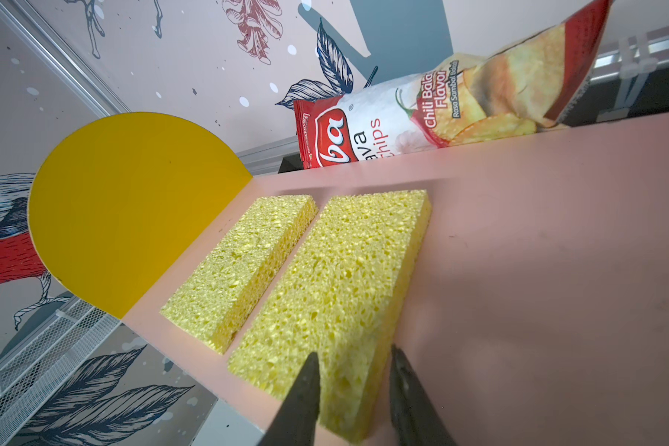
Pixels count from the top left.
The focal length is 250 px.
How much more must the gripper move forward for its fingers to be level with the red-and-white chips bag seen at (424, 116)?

137 millimetres

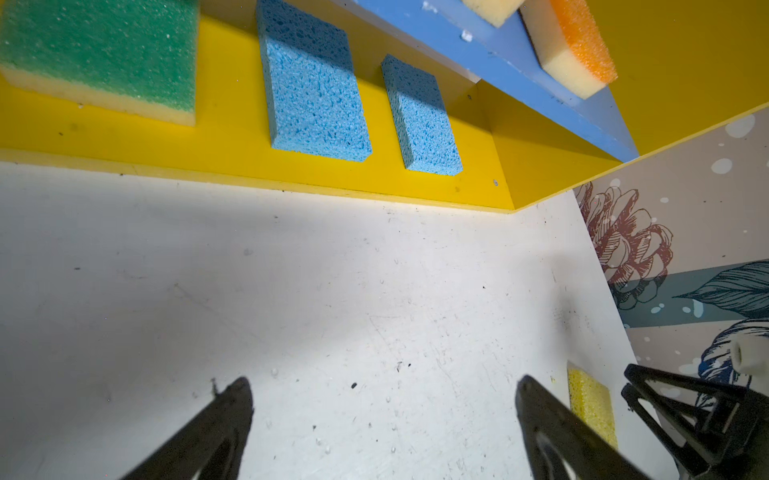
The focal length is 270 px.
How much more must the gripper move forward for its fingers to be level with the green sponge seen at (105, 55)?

94 millimetres

